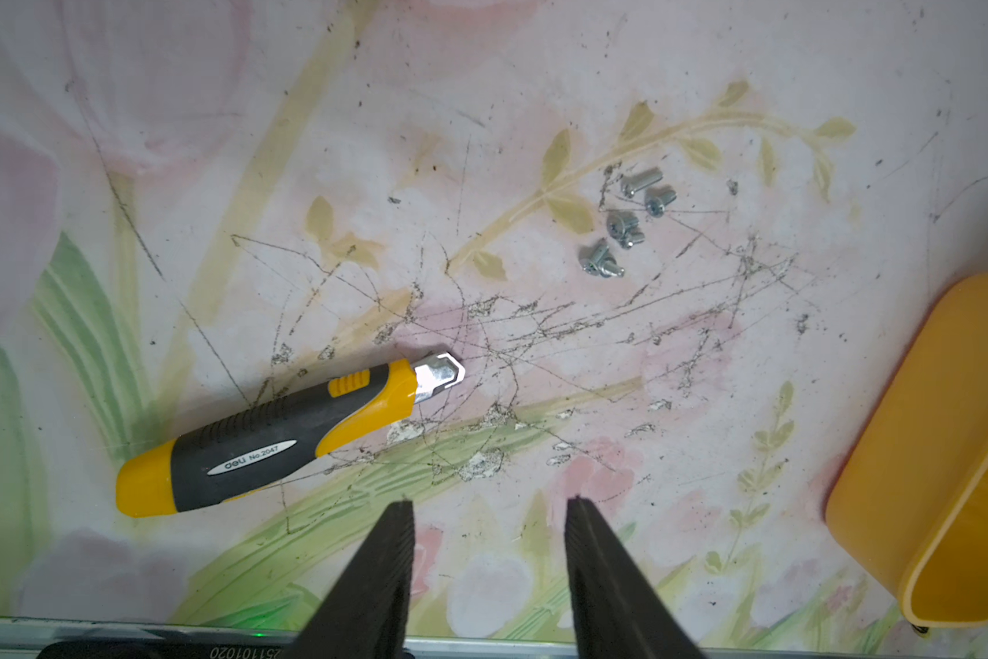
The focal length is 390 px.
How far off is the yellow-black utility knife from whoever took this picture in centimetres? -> 17.5
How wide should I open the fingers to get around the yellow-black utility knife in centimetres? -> 3.3
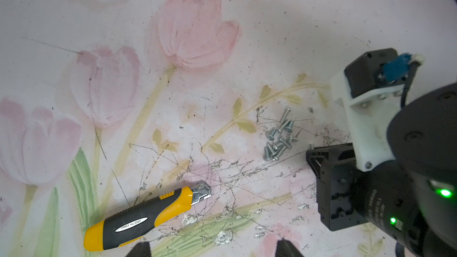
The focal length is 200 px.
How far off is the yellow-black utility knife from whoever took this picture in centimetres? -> 23.6
